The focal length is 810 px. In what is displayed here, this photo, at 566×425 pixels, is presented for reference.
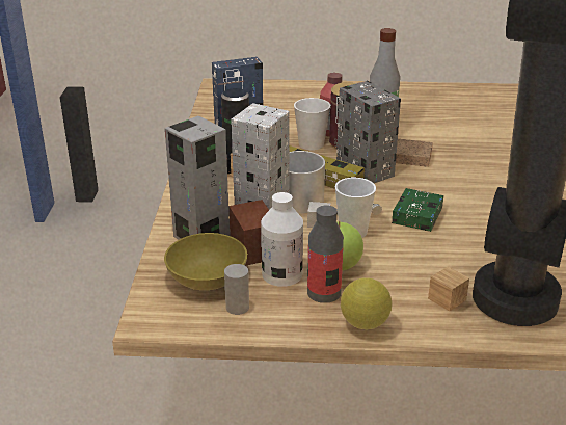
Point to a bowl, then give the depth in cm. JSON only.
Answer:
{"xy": [204, 260], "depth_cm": 129.0}

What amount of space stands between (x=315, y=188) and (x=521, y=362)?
1.535 feet

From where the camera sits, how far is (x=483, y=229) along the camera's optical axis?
1383 mm

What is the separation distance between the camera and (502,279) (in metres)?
1.17

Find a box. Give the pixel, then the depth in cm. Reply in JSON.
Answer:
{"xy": [418, 209], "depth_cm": 138.6}

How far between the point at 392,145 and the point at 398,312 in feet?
1.34

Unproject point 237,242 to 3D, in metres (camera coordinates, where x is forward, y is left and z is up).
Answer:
(1.274, 0.072, -0.047)

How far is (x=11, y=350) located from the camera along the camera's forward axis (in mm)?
2292

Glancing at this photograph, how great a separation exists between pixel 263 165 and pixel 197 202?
12.3cm

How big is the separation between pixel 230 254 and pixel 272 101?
2.110 feet

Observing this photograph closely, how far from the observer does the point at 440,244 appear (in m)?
1.34

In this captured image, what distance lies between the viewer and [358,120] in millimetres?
1471

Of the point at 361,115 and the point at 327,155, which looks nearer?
the point at 361,115

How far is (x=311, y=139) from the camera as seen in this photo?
5.309 feet

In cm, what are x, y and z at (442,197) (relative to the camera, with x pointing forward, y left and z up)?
(142.2, -28.0, 2.6)

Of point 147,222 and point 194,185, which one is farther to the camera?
point 147,222

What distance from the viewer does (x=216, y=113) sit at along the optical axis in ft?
5.24

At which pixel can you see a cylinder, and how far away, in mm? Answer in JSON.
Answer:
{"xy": [237, 289], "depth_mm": 1161}

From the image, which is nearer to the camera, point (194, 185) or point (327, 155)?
point (194, 185)

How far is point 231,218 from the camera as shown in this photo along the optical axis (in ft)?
4.33

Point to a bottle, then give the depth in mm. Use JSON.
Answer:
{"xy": [281, 242], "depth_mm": 1201}
